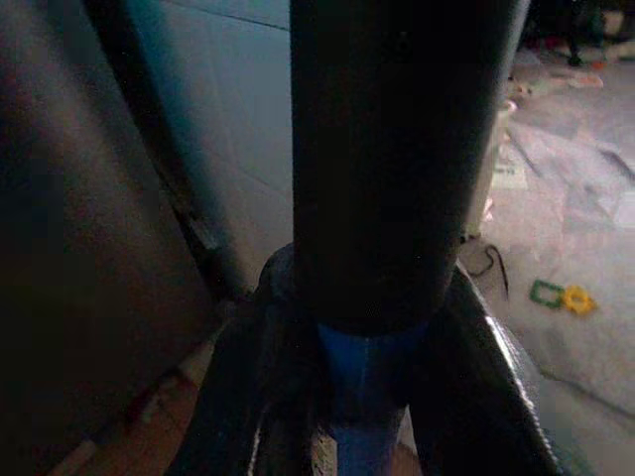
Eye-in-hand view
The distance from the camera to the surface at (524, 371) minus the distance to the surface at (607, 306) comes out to -0.892 m.
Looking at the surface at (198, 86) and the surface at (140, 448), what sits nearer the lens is the surface at (198, 86).
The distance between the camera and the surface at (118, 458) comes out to 0.821 m.
